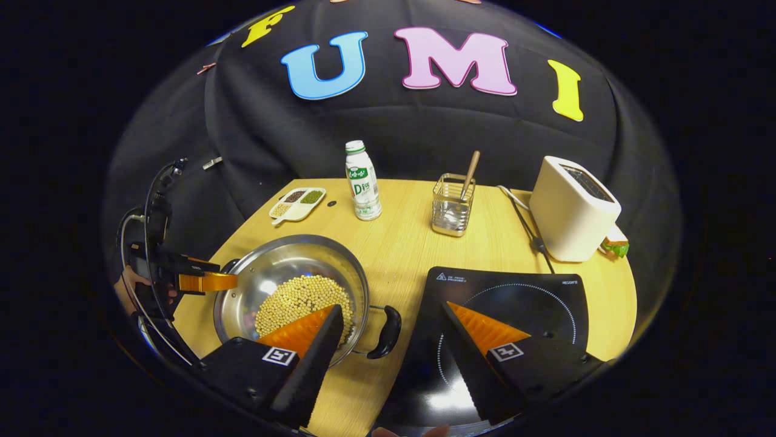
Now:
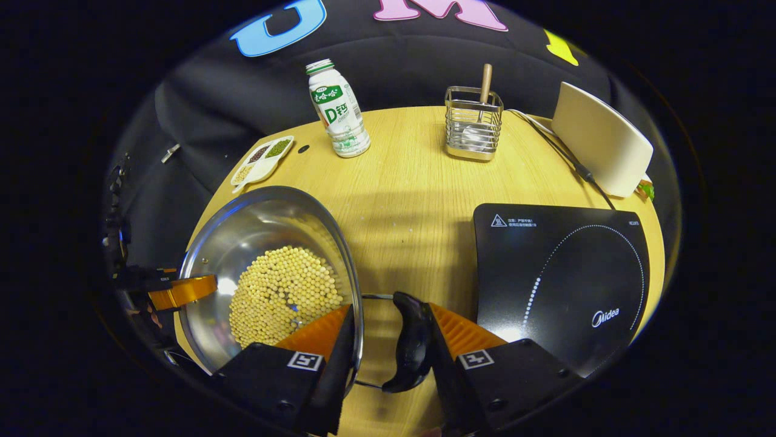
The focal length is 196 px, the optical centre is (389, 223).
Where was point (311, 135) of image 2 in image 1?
[339, 191]
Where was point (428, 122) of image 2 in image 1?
[426, 199]
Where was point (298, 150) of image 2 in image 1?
[327, 203]
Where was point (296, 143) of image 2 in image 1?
[326, 196]
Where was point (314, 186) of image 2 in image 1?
[337, 237]
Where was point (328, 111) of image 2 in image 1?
[356, 186]
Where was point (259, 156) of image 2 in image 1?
[295, 199]
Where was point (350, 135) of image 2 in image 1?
[368, 205]
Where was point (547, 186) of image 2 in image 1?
[500, 256]
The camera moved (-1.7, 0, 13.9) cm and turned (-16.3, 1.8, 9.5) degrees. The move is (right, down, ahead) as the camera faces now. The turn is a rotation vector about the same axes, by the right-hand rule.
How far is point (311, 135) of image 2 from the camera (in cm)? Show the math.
Match in image 1: (339, 191)
Lens distortion: too large to triangulate
Depth ≈ 42.9 cm
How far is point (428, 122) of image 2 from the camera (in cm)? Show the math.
Match in image 1: (426, 199)
Lens distortion: too large to triangulate
Depth ≈ 35.4 cm
